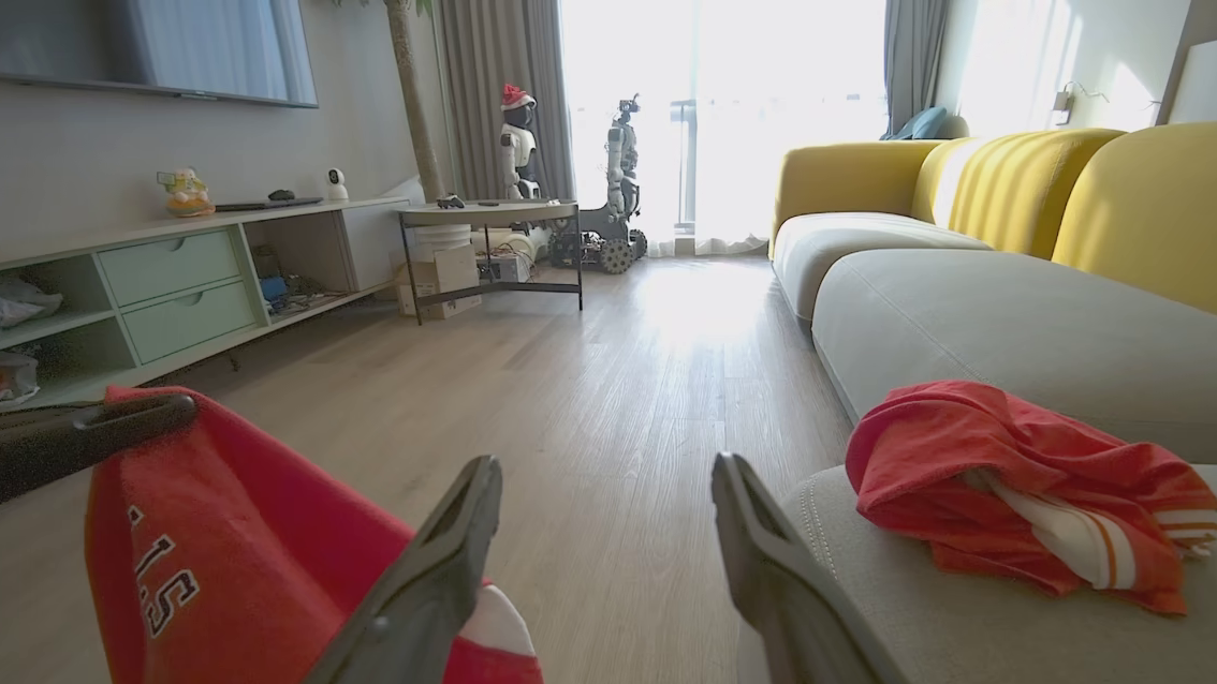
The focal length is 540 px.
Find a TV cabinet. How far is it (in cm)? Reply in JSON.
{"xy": [152, 288], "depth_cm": 146.6}
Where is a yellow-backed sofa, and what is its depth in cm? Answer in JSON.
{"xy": [1182, 204], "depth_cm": 103.5}
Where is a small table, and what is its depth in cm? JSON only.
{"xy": [490, 213], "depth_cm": 216.0}
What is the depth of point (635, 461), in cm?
120.9
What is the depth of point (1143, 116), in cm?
158.8
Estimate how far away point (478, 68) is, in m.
3.717
